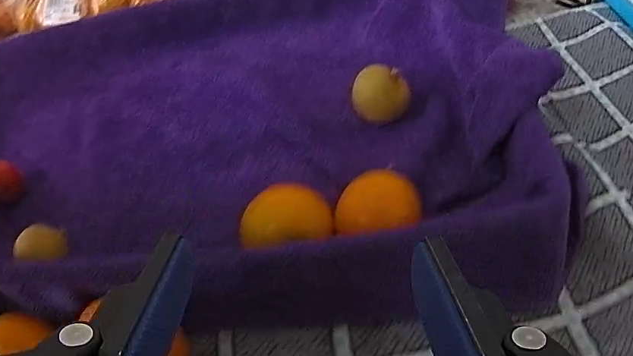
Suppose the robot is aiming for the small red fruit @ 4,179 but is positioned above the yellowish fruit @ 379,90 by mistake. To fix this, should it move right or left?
left
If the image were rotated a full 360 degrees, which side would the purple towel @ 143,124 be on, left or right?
left
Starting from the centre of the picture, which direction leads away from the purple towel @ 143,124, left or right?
right
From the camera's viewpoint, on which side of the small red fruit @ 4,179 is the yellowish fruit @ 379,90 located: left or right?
right
